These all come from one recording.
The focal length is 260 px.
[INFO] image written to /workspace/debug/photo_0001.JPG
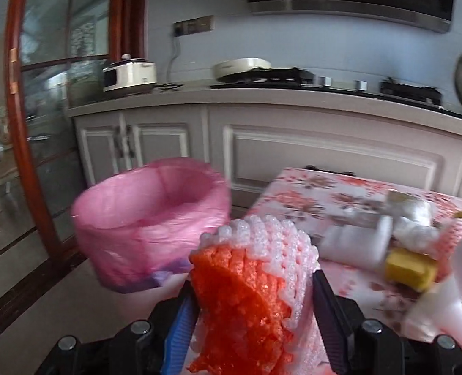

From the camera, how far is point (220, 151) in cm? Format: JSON {"estimate_cm": 78.6}
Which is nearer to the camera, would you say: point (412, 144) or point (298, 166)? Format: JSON {"estimate": "point (412, 144)"}
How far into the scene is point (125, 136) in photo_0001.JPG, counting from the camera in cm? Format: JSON {"estimate_cm": 94.1}
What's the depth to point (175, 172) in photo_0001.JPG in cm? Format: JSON {"estimate_cm": 48.7}
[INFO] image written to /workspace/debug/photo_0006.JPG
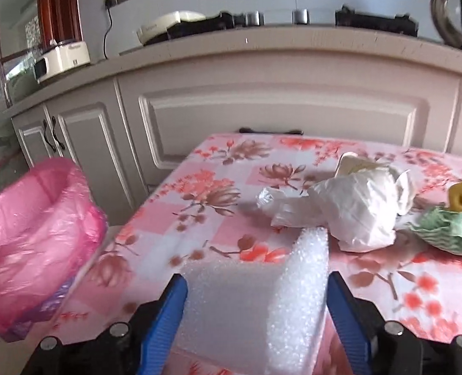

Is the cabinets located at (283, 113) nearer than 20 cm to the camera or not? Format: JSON {"estimate": false}
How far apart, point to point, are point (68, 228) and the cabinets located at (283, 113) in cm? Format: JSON {"estimate_cm": 40.9}
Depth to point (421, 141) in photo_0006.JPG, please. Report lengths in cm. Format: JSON {"estimate_cm": 39.6}
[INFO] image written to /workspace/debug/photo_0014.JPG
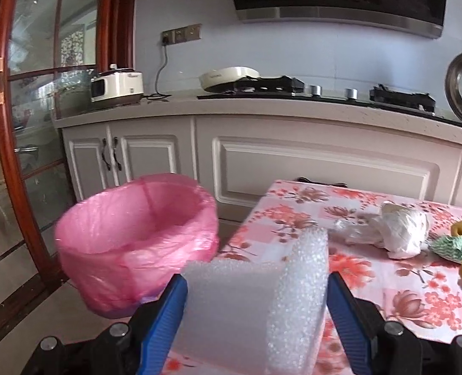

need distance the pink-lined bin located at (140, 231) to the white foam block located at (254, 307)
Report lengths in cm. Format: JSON {"estimate_cm": 41.9}
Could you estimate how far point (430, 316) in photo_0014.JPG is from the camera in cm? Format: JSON {"estimate_cm": 21.4}
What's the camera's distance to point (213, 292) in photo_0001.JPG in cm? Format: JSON {"estimate_cm": 9.3}
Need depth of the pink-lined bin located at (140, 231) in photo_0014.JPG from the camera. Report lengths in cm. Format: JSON {"estimate_cm": 47.3}
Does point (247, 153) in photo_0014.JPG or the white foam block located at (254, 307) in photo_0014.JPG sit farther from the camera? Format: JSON {"estimate": "point (247, 153) in photo_0014.JPG"}
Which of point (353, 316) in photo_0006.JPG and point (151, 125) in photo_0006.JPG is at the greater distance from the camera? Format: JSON {"estimate": "point (151, 125) in photo_0006.JPG"}
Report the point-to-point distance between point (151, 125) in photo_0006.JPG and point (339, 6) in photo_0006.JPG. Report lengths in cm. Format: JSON {"estimate_cm": 78.1}
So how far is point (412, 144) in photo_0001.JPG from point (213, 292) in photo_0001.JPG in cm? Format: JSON {"estimate_cm": 64.0}
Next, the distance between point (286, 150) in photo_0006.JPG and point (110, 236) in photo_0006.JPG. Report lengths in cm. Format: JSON {"estimate_cm": 29.2}
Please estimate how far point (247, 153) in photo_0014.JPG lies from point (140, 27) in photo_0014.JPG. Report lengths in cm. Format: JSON {"estimate_cm": 124.9}
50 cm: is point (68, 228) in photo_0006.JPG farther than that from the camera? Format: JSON {"estimate": false}
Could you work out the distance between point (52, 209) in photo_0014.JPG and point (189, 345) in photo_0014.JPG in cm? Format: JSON {"estimate_cm": 144.3}
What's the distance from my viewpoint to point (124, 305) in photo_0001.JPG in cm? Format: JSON {"estimate_cm": 33.4}
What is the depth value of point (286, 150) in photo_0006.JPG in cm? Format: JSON {"estimate_cm": 41.5}
